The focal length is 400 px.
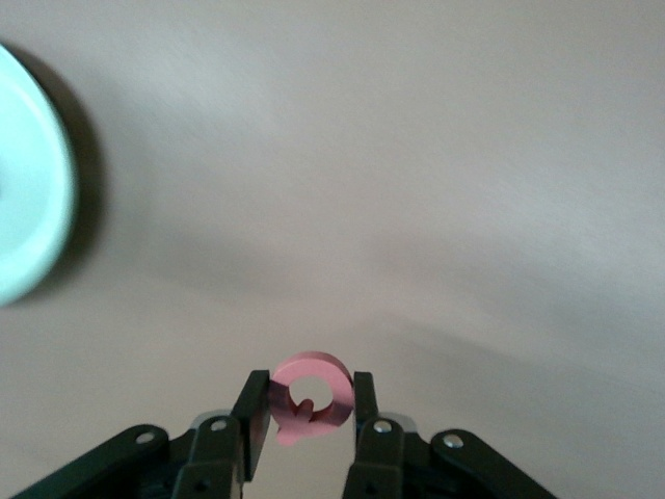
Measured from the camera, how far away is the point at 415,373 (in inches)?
11.90

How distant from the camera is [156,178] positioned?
28.8cm

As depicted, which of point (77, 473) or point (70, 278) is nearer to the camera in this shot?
point (77, 473)

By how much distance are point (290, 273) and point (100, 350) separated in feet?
0.548

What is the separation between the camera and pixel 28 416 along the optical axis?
13.08 inches

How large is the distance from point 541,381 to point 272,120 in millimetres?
271

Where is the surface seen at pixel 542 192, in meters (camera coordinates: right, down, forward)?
(0.141, -0.042, 0.273)

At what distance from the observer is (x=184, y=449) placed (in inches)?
4.41

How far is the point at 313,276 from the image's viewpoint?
29.4 cm

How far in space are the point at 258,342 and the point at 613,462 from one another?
28.6 centimetres

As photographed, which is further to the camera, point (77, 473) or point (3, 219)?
point (3, 219)

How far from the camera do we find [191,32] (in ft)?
0.881

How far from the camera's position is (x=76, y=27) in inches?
10.73

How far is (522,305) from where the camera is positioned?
28.7 centimetres

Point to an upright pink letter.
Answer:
(309, 397)

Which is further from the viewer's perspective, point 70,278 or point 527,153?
point 70,278

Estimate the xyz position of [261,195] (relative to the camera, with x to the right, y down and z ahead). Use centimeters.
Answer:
(-5.3, -4.1, 28.6)

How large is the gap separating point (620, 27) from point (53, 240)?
399mm
